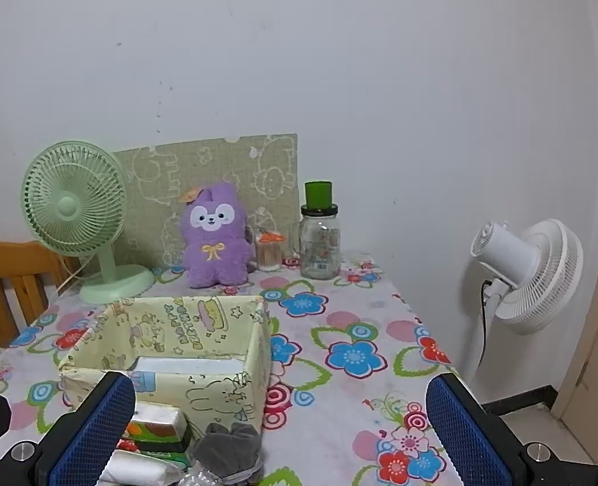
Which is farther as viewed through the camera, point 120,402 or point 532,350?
point 532,350

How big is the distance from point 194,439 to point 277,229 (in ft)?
1.85

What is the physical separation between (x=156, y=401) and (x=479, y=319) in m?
0.94

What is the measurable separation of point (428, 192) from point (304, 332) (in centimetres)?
50.1

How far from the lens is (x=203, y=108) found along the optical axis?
70.5cm

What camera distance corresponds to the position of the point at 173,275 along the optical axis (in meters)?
0.74

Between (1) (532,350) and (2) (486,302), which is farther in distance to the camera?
(1) (532,350)

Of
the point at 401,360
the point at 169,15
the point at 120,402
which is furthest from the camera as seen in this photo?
the point at 169,15

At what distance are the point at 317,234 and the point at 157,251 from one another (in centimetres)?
38.5

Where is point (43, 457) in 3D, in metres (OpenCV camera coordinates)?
(-0.059, 0.048, 0.054)

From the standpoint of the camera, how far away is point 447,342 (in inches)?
37.25

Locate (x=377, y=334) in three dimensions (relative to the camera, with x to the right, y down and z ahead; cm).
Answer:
(11.6, 13.1, 49.3)

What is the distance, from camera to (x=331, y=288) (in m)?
0.65

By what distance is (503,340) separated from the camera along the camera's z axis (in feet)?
3.22

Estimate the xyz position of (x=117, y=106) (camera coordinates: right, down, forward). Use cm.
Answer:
(-39.9, -31.5, 67.6)

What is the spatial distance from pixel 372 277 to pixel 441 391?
0.60 meters

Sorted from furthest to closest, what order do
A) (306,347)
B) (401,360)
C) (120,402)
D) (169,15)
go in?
(169,15) → (306,347) → (401,360) → (120,402)

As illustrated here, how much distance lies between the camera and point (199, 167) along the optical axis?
0.74 meters

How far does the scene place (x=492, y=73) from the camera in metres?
0.73

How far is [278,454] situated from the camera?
0.29 m

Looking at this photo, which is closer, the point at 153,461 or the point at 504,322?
the point at 153,461

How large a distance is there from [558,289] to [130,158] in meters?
0.96

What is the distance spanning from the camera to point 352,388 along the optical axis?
38.1cm
